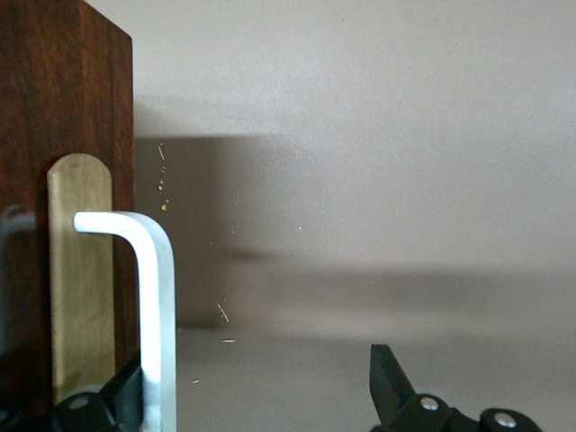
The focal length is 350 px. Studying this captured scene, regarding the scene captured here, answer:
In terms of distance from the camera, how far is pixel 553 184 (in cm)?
25.0

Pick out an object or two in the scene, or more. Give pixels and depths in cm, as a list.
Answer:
- handle [154,298]: 12.0 cm

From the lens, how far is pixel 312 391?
28.4cm

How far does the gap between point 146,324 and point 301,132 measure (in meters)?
0.191

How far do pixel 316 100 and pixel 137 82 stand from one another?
0.149 meters

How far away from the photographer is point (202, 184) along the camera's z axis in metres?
0.284

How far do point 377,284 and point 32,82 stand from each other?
0.239m

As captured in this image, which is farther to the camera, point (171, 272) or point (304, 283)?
point (304, 283)

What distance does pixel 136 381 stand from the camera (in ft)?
0.410

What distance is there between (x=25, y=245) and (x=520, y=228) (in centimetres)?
29.4

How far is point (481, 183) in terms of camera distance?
256 mm

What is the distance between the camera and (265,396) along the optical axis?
290 mm

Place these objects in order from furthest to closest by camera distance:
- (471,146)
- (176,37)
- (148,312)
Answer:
(176,37) → (471,146) → (148,312)

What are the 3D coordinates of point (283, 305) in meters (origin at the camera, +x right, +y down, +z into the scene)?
(-0.006, 0.069, 0.282)

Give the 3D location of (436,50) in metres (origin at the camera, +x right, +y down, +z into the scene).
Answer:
(0.107, -0.124, 0.254)

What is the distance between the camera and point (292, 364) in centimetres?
28.5

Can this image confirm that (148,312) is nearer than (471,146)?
Yes

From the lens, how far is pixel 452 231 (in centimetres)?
26.1
